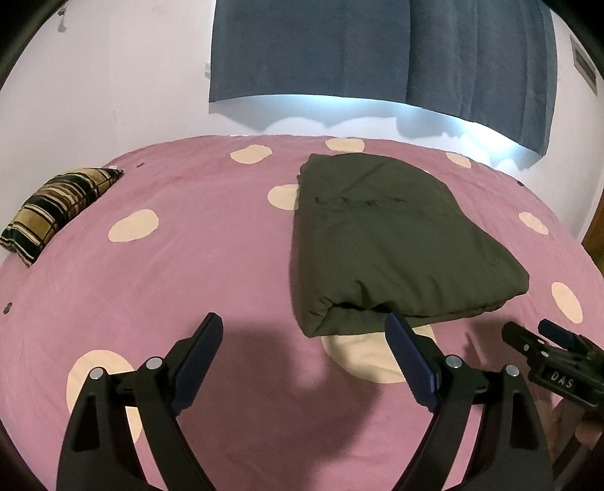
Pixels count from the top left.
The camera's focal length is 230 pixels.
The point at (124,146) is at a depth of 79 cm.
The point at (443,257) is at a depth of 21 cm.
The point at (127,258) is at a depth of 25 cm.
